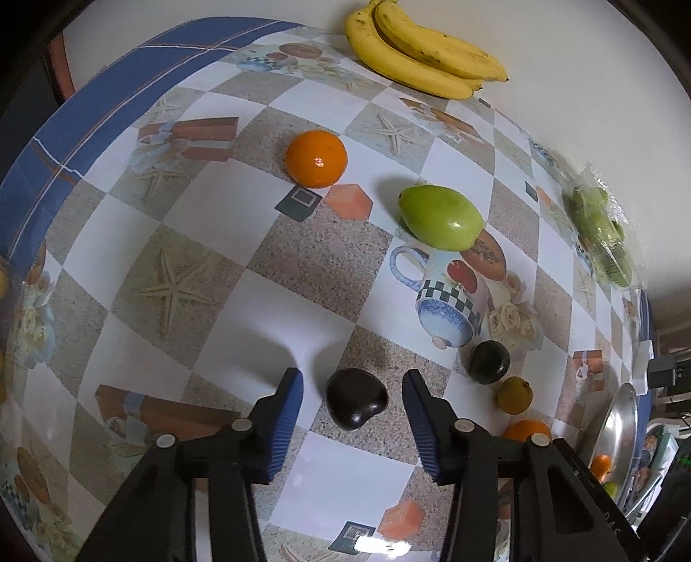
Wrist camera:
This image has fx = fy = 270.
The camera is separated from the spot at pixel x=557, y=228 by 0.23 m.
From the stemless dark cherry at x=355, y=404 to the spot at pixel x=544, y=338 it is 0.18 m.
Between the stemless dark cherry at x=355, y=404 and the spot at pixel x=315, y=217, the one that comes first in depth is the stemless dark cherry at x=355, y=404.
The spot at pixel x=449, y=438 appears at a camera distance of 0.07 m.
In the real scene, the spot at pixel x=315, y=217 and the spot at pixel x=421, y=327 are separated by 0.09 m, point to point.
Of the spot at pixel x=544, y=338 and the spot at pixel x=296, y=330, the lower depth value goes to the spot at pixel x=296, y=330.
